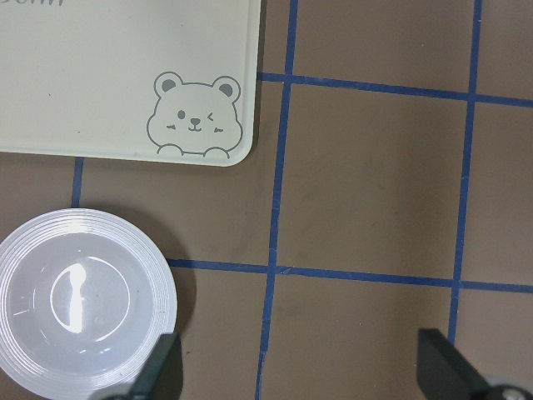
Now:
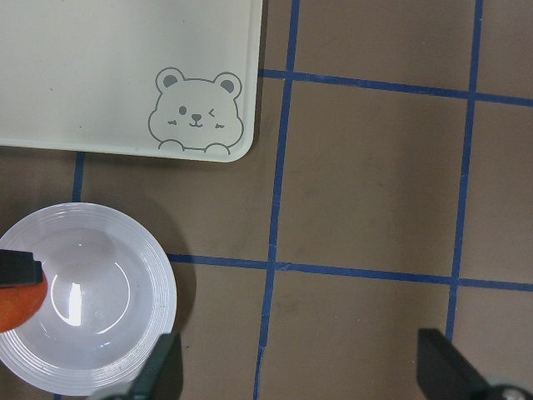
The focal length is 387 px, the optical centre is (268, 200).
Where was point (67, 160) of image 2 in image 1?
[66, 166]
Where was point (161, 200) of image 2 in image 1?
[160, 205]
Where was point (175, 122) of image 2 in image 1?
[174, 127]
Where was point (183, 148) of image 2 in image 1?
[182, 153]
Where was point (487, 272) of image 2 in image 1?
[489, 274]
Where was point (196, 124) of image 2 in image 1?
[195, 128]
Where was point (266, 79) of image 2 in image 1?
[265, 83]
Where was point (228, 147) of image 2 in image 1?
[227, 151]
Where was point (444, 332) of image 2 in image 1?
[446, 334]
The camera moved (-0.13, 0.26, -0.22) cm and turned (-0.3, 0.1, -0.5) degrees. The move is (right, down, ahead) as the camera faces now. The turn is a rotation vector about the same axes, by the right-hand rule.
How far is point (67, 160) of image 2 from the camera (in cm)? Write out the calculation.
Match in image 1: (66, 166)
Lens distortion: small
With the camera's turn undone = (66, 166) rotated by (0.3, -0.1, 0.5) degrees = (65, 162)
Disparity in x = 65 - 67 = -2 px, too small to triangulate
Depth: about 47.1 cm
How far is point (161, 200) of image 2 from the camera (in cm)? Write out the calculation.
Match in image 1: (160, 205)
Lens distortion: small
With the camera's turn undone = (160, 205) rotated by (0.3, -0.1, 0.5) degrees = (159, 202)
Disparity in x = 159 - 161 = -2 px, too small to triangulate
Depth: about 47.8 cm
